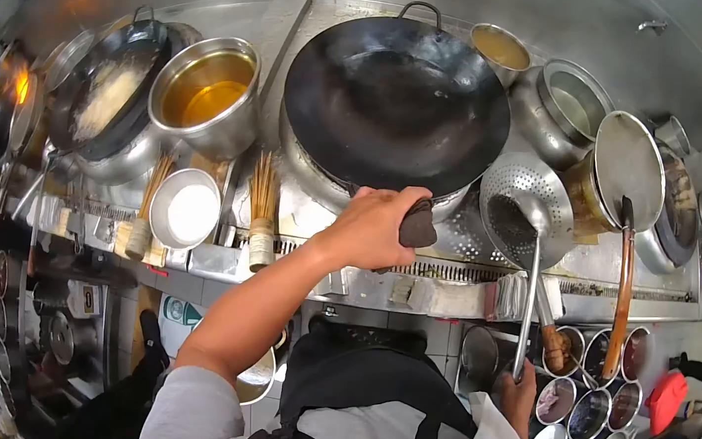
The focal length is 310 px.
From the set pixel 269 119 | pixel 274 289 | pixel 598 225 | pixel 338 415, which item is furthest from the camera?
pixel 269 119

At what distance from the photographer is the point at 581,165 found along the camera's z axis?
22.69 inches

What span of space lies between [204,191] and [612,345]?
0.925 m

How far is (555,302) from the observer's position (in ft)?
1.736

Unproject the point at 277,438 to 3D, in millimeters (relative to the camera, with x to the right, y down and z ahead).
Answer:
(-65, 171, 193)

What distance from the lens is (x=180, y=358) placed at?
30.1 centimetres

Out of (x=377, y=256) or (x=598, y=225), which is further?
(x=598, y=225)

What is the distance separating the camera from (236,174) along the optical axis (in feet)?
2.346

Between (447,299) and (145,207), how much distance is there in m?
0.733

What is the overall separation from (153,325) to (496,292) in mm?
1635

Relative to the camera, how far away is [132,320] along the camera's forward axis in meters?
1.326

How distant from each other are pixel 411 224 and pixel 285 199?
0.412m

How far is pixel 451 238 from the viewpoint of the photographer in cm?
69.8

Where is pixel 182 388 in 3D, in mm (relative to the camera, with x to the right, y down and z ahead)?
(-173, 161, 235)

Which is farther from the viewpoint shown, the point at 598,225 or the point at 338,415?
the point at 598,225

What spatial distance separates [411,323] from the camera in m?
1.367

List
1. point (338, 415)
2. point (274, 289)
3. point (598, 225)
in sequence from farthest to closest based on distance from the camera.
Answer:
point (598, 225) > point (274, 289) > point (338, 415)

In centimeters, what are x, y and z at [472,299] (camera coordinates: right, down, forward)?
(25.7, 17.0, 60.1)

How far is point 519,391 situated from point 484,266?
0.328 metres

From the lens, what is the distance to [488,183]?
635 mm

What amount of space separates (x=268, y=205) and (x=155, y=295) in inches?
48.65

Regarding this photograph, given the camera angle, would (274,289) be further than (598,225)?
No

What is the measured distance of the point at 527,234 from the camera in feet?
2.166
